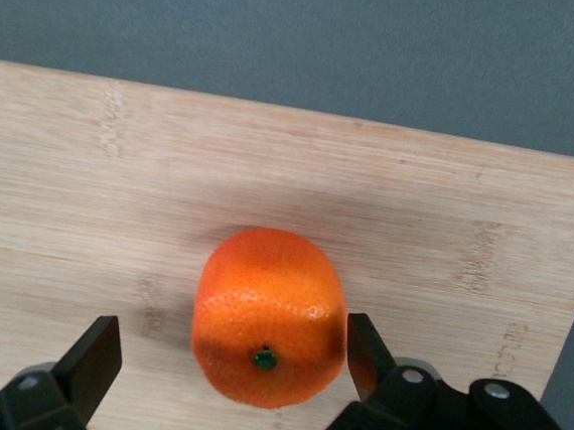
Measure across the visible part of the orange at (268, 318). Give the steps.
True span ≈ 7.2 cm
Edges: (268, 229), (268, 408)
Apparent span = 408 - 229 = 179 px
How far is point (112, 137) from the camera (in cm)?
18.3
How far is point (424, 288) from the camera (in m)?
0.192
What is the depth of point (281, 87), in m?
0.184
